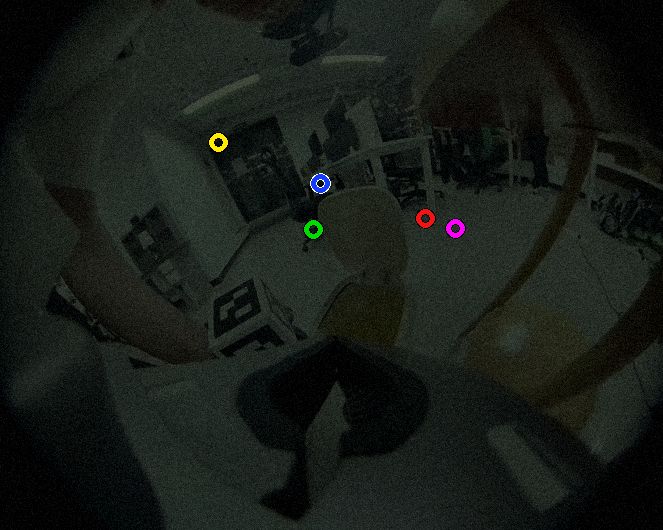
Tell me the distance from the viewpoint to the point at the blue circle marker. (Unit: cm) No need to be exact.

Roughly 132 centimeters from the viewpoint.

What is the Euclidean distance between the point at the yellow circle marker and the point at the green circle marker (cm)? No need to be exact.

Close to 390 centimeters.

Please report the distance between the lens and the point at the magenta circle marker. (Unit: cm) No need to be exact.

Depth: 114 centimeters.

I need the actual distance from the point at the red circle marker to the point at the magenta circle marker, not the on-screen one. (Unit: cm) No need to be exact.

They're about 36 centimeters apart.

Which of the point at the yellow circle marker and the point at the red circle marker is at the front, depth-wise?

It's the point at the red circle marker.

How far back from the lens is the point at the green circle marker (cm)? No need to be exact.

I'd estimate 194 centimeters.

